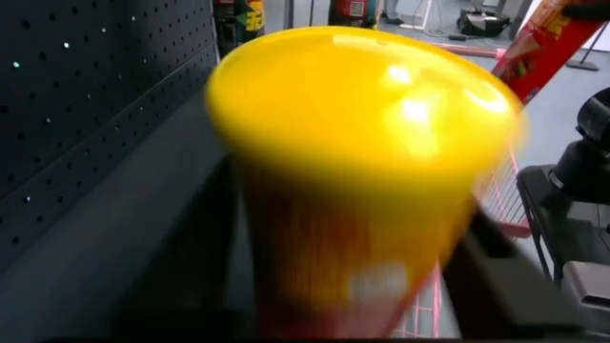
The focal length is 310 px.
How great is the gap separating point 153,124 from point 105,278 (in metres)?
0.257

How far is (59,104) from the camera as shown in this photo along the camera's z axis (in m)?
0.303

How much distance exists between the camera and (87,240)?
30.0cm

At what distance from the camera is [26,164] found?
0.285m

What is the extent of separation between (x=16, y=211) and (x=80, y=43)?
6.63 inches

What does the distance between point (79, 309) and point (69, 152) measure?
168 mm

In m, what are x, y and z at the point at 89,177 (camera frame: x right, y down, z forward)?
(-0.242, -0.001, 0.355)

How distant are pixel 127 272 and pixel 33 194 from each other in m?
0.123

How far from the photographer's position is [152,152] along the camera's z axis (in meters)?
0.420

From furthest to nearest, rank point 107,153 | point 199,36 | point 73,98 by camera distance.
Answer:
1. point 199,36
2. point 107,153
3. point 73,98

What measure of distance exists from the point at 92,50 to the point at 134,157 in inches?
5.43

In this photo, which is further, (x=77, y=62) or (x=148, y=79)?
(x=148, y=79)

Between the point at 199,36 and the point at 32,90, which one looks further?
the point at 199,36

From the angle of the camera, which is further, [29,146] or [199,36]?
[199,36]

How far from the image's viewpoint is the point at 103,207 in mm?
338

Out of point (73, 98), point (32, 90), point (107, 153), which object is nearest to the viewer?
point (32, 90)

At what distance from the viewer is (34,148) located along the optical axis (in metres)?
0.290

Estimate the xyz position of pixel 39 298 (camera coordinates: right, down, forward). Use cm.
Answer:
(-21.0, 9.6, 25.2)

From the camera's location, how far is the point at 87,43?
0.315 m

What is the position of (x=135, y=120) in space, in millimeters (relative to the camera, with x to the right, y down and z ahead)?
(-223, -78, 418)

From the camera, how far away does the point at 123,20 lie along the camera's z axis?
352 millimetres

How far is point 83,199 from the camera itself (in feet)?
1.139
